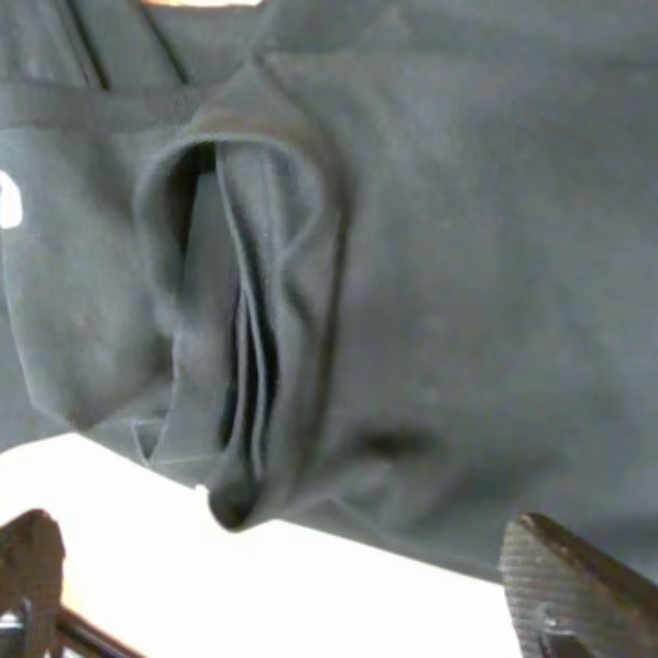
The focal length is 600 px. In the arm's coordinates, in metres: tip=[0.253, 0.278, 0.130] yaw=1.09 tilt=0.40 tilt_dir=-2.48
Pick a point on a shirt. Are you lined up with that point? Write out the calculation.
Shirt: pixel (505, 275)
Going straight down, the gripper lands at: (417, 334)
Offset right in the picture ~ 0.028 m
Offset up in the picture ~ 0.022 m
Picture right, in the arm's axes = (cos(yaw), sin(yaw)) = (cos(1.09), sin(1.09)) = (0.462, 0.887)
Picture up, in the arm's axes = (-sin(yaw), cos(yaw)) = (-0.887, 0.462)
Move = offset right * picture right + offset up * picture up = 0.028 * (0.462, 0.887) + 0.022 * (-0.887, 0.462) = (-0.007, 0.035) m
Goal = tip + move = (0.253, 0.278) + (-0.007, 0.035) = (0.246, 0.313) m
Length of the move = sqrt((-0.007)**2 + 0.035**2) = 0.036 m
Lined up (within 0.02 m)? 0.036 >= 0.02, so no
